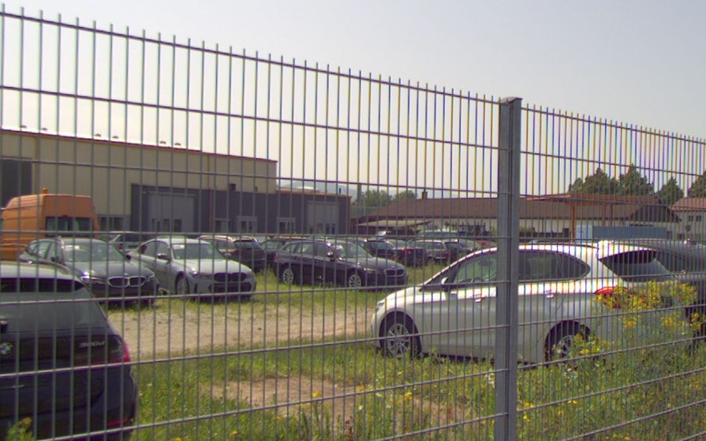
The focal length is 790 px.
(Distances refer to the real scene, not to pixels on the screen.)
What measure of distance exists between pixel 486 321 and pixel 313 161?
6.90 metres

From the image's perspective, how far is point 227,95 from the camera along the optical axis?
105 inches

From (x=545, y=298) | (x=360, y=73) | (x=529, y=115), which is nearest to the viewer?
(x=360, y=73)

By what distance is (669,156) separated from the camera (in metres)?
4.57

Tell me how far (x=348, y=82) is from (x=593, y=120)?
5.99 ft

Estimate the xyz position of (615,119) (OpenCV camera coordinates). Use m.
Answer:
(1.42, -0.53, 4.21)

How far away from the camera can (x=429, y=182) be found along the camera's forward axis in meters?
3.29

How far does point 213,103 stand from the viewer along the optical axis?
2.66m

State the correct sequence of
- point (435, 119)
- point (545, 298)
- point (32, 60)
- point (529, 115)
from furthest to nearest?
1. point (545, 298)
2. point (529, 115)
3. point (435, 119)
4. point (32, 60)

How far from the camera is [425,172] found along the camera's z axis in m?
3.23

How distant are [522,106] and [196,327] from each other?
466 inches

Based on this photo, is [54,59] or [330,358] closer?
[54,59]

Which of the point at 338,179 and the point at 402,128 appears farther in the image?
the point at 402,128

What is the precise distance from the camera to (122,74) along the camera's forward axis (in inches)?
98.3

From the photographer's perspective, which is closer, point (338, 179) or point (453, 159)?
point (338, 179)

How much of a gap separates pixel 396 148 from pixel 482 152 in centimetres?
51

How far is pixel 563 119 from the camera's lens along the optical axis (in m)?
3.75

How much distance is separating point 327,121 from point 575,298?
642 cm

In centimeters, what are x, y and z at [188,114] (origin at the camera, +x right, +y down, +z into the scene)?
(-53, -33, 257)

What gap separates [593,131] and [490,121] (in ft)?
2.75

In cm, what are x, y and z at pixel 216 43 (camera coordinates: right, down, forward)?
(-45, -57, 266)

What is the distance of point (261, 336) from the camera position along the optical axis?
44.1ft

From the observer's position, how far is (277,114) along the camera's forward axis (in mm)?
2853
